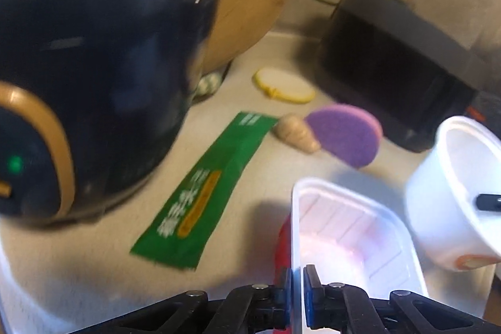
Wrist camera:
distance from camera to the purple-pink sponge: 373 mm
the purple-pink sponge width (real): 97 mm
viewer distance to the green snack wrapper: 217 mm
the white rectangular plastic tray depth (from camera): 235 mm
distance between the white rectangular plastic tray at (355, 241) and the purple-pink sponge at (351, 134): 183 mm
